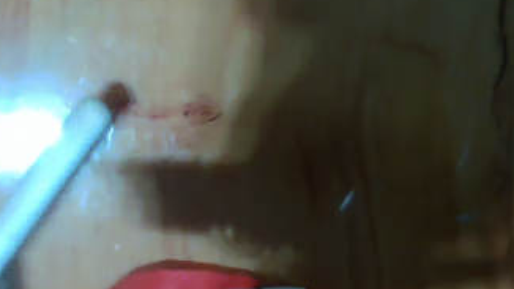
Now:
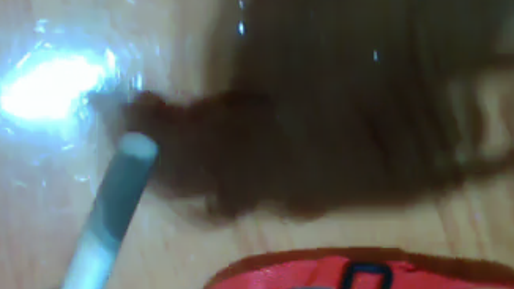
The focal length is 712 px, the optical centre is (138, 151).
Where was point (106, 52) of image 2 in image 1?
[89, 37]
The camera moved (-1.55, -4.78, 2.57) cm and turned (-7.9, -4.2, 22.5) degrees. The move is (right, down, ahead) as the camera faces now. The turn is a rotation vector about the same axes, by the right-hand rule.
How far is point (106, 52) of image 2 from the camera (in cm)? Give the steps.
In image 1: (89, 37)
Lens distortion: small
With the camera's turn undone = (89, 37) rotated by (7.9, 4.2, -22.5) degrees = (79, -45)
Shift in y = -45 - 52 = -97 px
Pixels from centre = -45 - 151 = -196 px
Depth = (focal length · move down - pixels from centre · move ahead) / shift = (712 · (-4.78) - (-196) · 2.57) / (-97) = (-3403.36 - (-503.72)) / (-97) = -2899.64 / (-97) = 29.9 cm
